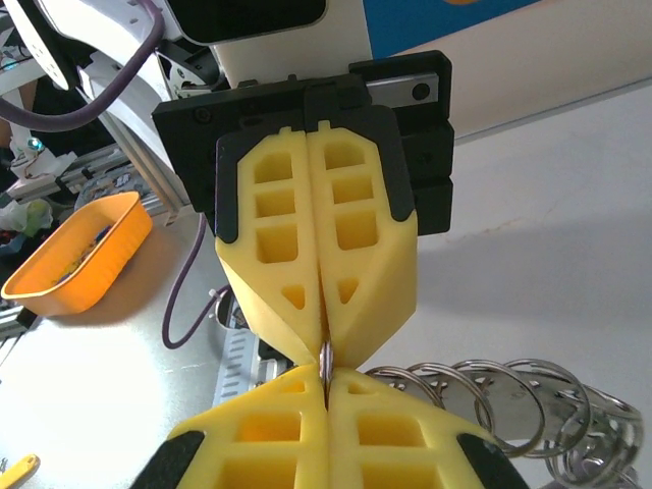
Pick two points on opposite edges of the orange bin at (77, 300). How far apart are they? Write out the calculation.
Physical size: about 23.0 cm
Edge pixels: (31, 310), (139, 202)
Size in pixels = sqrt((139 - 31)^2 + (310 - 202)^2) = 153 px
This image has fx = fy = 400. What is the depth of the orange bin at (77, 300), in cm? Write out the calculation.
Distance from the camera = focal length * physical size / size in pixels = 400 * 23.0 / 153 = 60.1 cm
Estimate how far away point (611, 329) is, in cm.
32.8
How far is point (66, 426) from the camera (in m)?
0.455
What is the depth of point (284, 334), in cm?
9.2
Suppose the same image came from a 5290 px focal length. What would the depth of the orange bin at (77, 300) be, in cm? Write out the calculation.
Distance from the camera = focal length * physical size / size in pixels = 5290 * 23.0 / 153 = 795.2 cm
